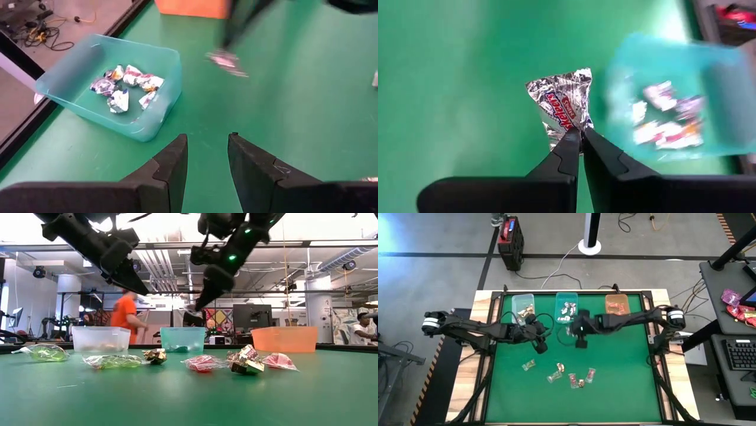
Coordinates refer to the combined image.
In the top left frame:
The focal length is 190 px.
Q1. From the wrist camera, does the teal bin near (77,71) show up left or right of the gripper?
A1. left

Q2. Along the approach axis only, how far from the fingertips to the teal bin near (77,71)?
A2. 22.1 cm

Q3. in gripper frame, up/down to the teal bin near (77,71)?
A3. up 0.5 cm

